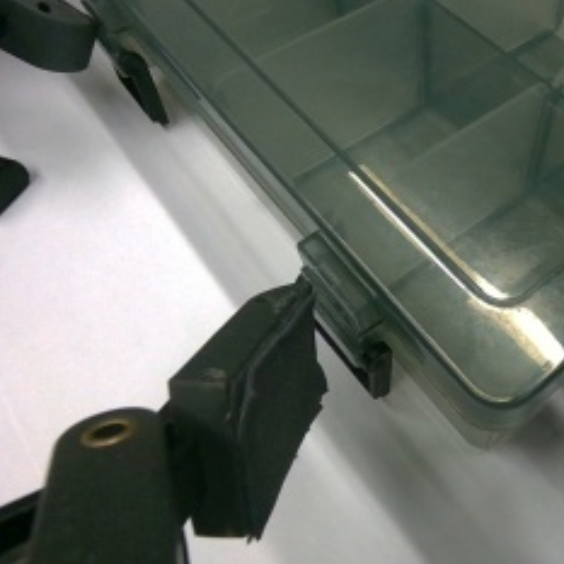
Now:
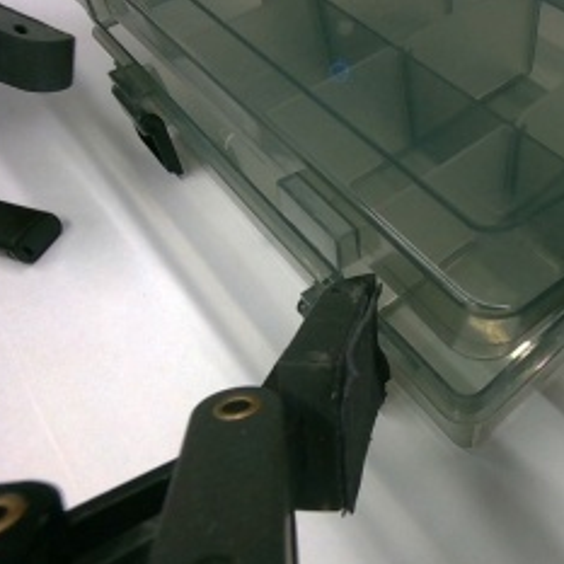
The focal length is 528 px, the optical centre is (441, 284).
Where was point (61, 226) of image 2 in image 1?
[29, 176]
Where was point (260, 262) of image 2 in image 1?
[254, 227]
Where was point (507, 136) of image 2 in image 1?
[541, 98]
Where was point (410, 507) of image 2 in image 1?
[417, 510]
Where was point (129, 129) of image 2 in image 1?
[107, 68]
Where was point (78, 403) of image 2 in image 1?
[45, 378]
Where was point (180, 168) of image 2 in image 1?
[165, 117]
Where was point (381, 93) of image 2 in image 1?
[397, 40]
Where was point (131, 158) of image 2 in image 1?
[111, 103]
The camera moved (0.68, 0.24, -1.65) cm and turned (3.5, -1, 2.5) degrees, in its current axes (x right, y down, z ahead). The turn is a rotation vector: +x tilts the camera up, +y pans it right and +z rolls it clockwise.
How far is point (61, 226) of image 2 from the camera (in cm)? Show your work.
Match in image 1: (29, 176)
Lens distortion: small
With the camera's turn undone = (29, 176) rotated by (-3.5, 1, -2.5) degrees = (44, 228)
Shift in x = 44 - 61 = -17 px
Pixels from centre = 44 - 441 = -397 px
Depth = (focal length * move right - pixels from centre * move ahead) / shift = (528 * 0.68 - (-397) * (-1.65)) / (-17) = (359.04 - 655.05) / (-17) = -296.01 / (-17) = 17.4 cm
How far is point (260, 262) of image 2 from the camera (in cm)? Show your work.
Match in image 1: (254, 227)
Lens distortion: small
With the camera's turn undone = (254, 227) rotated by (-3.5, 1, -2.5) degrees = (263, 268)
Shift in y = 268 - 262 = 6 px, too small to triangulate
Estimated depth ~ 17.0 cm
